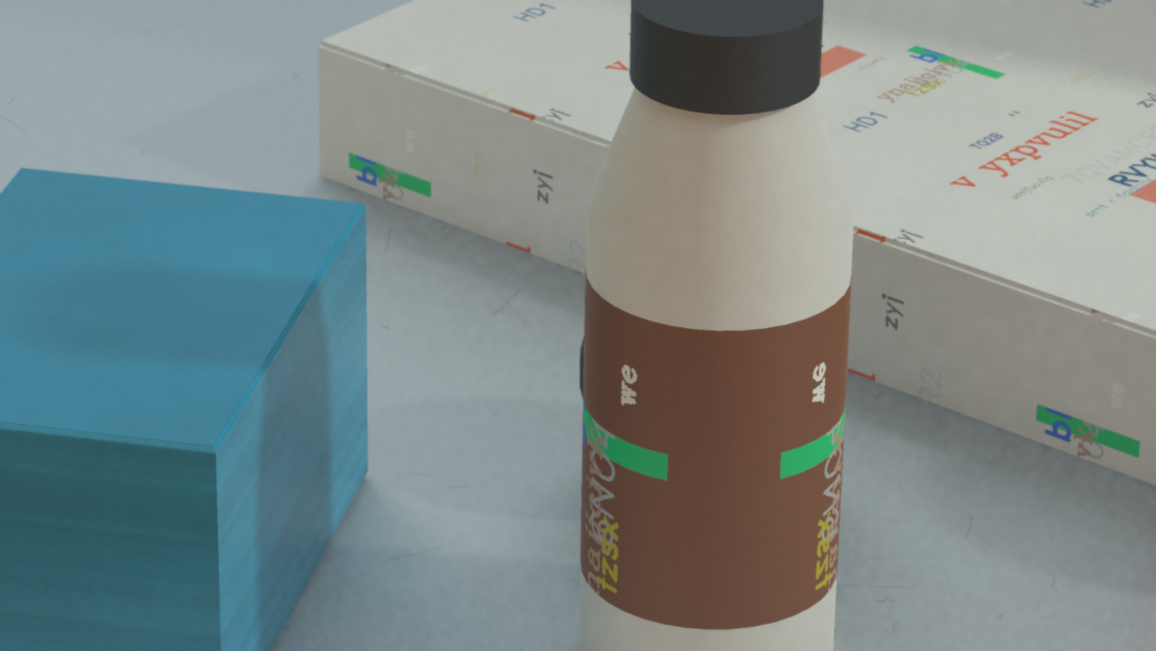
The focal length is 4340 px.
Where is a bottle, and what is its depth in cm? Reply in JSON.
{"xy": [716, 340], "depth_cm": 67.9}
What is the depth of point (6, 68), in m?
0.94
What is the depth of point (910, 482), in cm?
77.9
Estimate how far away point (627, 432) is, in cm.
69.2
